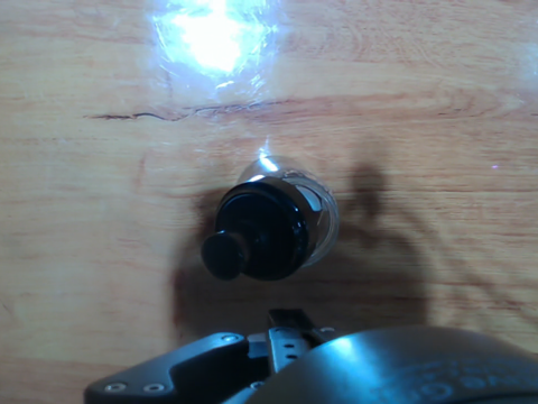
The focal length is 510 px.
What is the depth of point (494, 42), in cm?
39.2
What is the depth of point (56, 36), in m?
0.400
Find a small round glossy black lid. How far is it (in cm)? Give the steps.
Location: (260, 242)
Edge pixels: (216, 227), (316, 230)
Size in the image = √((316 − 216)² + (230 − 227)²) = 100 px
True size ≈ 6.0 cm
Depth = focal length × true size / size in the image = 510 × 6.0 / 100 = 30.6 cm
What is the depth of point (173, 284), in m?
0.438
